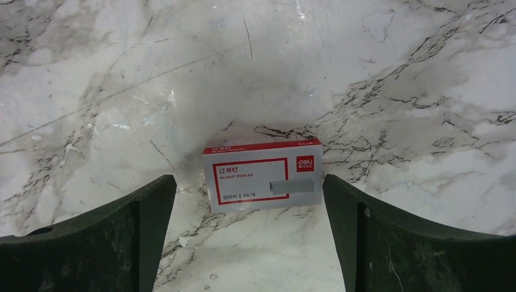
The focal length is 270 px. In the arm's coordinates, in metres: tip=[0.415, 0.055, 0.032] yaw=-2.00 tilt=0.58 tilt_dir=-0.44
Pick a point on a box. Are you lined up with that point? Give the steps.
Box: pixel (264, 176)
Spot straight below the gripper: (250, 176)
Error right in the image ≈ 0.009 m
Error up in the image ≈ 0.001 m
Image right, in the arm's axes = (cos(yaw), sin(yaw)) = (cos(-2.00), sin(-2.00)) = (-0.416, -0.909)
Image up, in the arm's axes = (-sin(yaw), cos(yaw)) = (0.909, -0.416)
Move = error right × image right + error up × image up = 0.009 × (-0.416, -0.909) + 0.001 × (0.909, -0.416) = (-0.003, -0.009) m
Target = tip + move = (0.415, 0.055) + (-0.003, -0.009) = (0.412, 0.046) m
Distance to move = √((-0.003)² + (-0.009)²) = 0.009 m
Lined up (within 0.02 m)? 0.009 < 0.02, so yes
